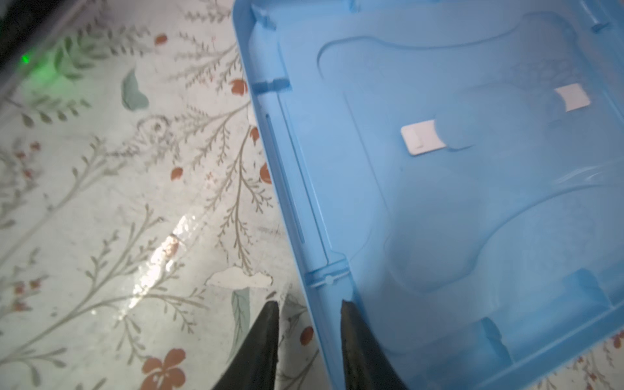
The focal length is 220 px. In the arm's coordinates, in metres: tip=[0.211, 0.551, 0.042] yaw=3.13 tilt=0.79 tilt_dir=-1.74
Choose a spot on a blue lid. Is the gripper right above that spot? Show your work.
Blue lid: pixel (469, 239)
Going straight down, the gripper lands at: (304, 310)
Gap right in the picture ≈ 0.089 m
Gap up in the picture ≈ 0.030 m
Picture right, in the arm's axes = (cos(yaw), sin(yaw)) = (cos(3.13), sin(3.13)) = (-1.000, 0.012)
Picture up, in the arm's axes = (-sin(yaw), cos(yaw)) = (-0.012, -1.000)
Move = gap right × picture right + gap up × picture up = 0.089 × (-1.000, 0.012) + 0.030 × (-0.012, -1.000) = (-0.089, -0.029) m
Goal = tip + move = (0.211, 0.551) + (-0.089, -0.029) = (0.122, 0.522) m
Length of the move = √((-0.089)² + (-0.029)²) = 0.094 m
Lined up (within 0.02 m)? 0.094 ≥ 0.02, so no
